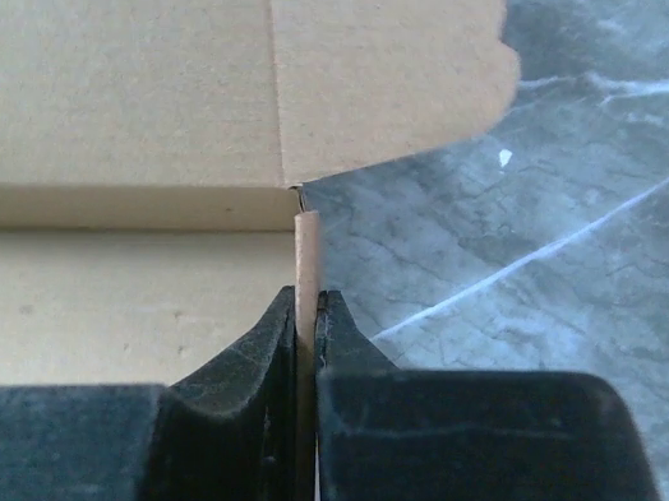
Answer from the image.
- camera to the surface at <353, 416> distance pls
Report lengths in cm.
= 3.6
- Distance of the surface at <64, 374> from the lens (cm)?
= 18.6
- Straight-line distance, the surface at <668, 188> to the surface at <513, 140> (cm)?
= 5.0
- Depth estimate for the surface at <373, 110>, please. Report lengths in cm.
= 11.6
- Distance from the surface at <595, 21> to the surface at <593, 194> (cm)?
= 5.4
